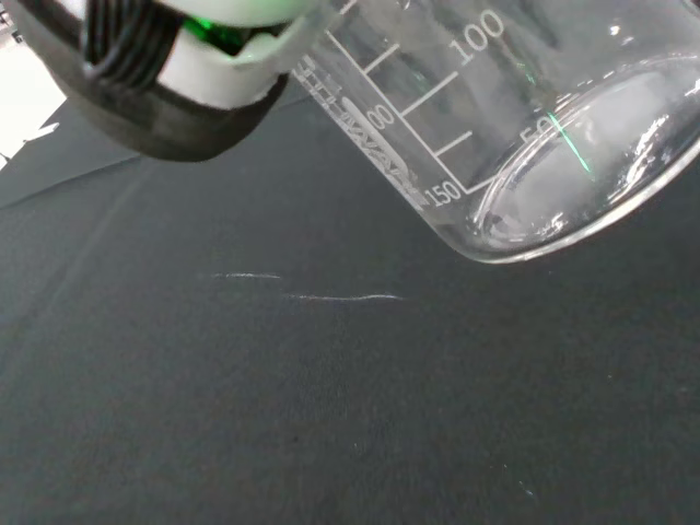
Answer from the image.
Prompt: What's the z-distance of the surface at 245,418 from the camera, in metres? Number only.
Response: 0.295

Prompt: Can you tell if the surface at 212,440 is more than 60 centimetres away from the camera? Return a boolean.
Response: false

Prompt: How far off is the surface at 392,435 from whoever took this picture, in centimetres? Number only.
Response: 25.5

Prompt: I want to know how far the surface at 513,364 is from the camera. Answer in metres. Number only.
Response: 0.257

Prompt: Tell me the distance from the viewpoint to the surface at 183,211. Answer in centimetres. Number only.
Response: 48.0

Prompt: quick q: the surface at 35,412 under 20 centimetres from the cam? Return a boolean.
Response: false

